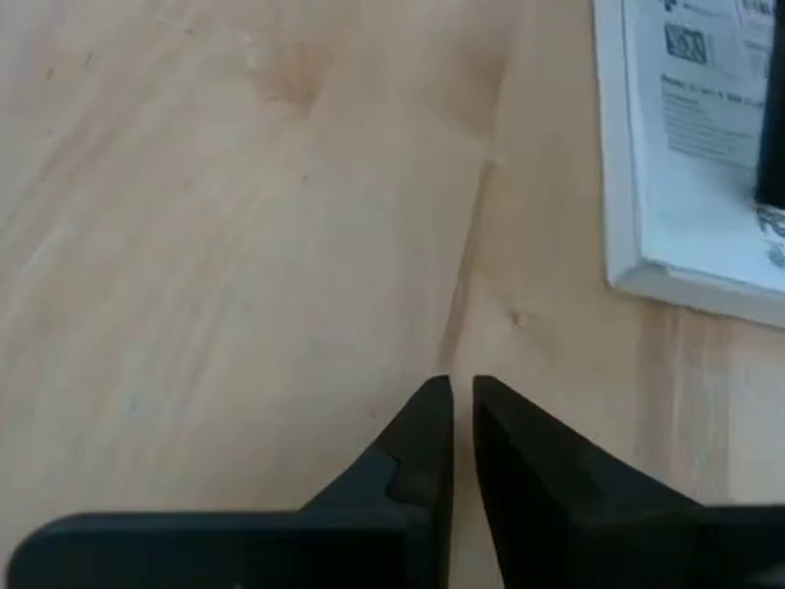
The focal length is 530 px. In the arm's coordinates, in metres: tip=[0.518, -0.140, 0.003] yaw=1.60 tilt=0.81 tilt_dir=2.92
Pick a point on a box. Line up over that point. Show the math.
Box: pixel (717, 180)
Going straight down, the gripper lands at: (457, 394)
Gap right in the image ≈ 0.064 m
Gap up in the image ≈ 0.053 m
Image right, in the arm's axes = (cos(yaw), sin(yaw)) = (cos(1.60), sin(1.60)) = (-0.029, 1.000)
Image up, in the arm's axes = (-sin(yaw), cos(yaw)) = (-1.000, -0.029)
Move = gap right × image right + gap up × image up = 0.064 × (-0.029, 1.000) + 0.053 × (-1.000, -0.029) = (-0.055, 0.062) m
Goal = tip + move = (0.518, -0.140) + (-0.055, 0.062) = (0.463, -0.078) m
Length of the move = √((-0.055)² + 0.062²) = 0.083 m
Lined up before moving (within 0.02 m)? 0.083 ≥ 0.02, so no
